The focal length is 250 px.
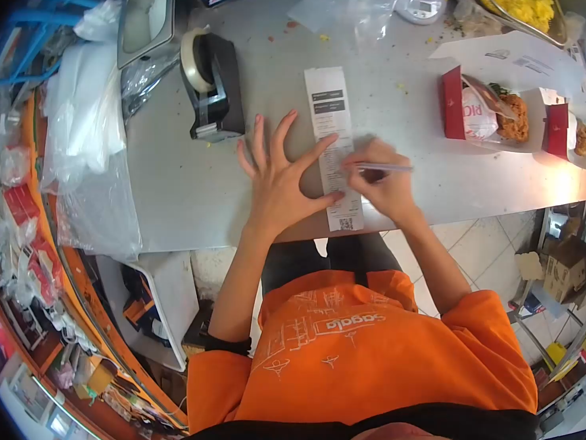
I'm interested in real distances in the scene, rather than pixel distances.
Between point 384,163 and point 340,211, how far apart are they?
0.371 feet

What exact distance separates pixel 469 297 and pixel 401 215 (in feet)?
0.58

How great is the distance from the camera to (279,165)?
1.094 feet

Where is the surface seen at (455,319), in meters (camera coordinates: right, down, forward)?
(0.232, 0.150, 0.277)

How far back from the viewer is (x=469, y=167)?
325 millimetres

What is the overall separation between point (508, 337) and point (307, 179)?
373 mm

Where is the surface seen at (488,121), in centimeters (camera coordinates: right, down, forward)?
(27.3, -14.3, 24.4)

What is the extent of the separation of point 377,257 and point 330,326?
0.942 ft

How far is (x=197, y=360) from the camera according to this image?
31.1 centimetres

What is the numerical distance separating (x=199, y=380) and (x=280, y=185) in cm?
30.8

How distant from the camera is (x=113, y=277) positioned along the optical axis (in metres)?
1.15

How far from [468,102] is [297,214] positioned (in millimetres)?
301

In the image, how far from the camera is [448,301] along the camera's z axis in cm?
31.8

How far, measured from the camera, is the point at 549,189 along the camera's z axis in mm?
300

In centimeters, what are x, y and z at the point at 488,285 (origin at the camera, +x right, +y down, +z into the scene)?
(130.2, 46.3, 121.4)

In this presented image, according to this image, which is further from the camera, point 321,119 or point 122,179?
point 122,179

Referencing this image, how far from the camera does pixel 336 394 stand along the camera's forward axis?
7.63 inches

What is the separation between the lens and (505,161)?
12.05 inches

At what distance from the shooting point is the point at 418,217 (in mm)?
305
